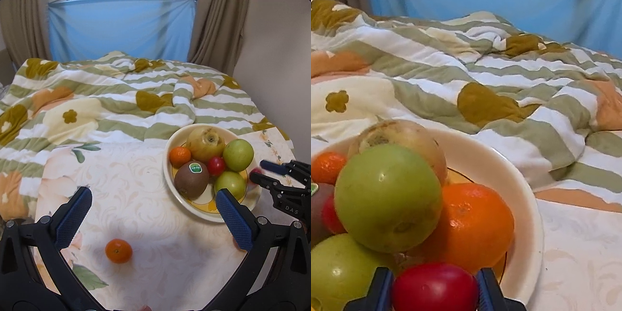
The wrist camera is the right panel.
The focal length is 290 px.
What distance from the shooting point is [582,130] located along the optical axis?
58.9cm

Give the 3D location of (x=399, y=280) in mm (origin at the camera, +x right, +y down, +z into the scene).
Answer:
(-26, 49, 104)

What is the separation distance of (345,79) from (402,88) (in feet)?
0.570

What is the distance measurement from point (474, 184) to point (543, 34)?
129.5 cm

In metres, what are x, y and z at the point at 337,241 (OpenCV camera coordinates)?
(-0.067, 0.044, 0.135)

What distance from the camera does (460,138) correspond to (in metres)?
0.231

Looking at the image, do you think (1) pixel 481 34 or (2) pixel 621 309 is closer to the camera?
(2) pixel 621 309

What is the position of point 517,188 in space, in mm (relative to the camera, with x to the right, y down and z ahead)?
(35, 22, 194)

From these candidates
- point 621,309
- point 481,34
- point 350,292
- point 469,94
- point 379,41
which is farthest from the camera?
point 481,34

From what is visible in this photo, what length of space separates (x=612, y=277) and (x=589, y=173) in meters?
0.376

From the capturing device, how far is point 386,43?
80.0 cm

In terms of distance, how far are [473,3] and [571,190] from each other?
115.3cm

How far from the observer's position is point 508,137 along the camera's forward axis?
0.489m

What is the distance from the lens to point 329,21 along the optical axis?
88.6 cm

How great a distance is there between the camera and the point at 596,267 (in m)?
0.182

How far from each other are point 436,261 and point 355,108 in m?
0.588

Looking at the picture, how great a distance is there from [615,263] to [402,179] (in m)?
0.166

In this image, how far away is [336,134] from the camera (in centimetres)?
61.0

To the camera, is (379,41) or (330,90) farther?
(379,41)

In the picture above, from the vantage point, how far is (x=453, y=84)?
0.666 meters

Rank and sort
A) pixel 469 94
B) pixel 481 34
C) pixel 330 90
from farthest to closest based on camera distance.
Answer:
pixel 481 34 → pixel 330 90 → pixel 469 94

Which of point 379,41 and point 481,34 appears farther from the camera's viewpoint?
point 481,34

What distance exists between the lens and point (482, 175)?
8.75 inches
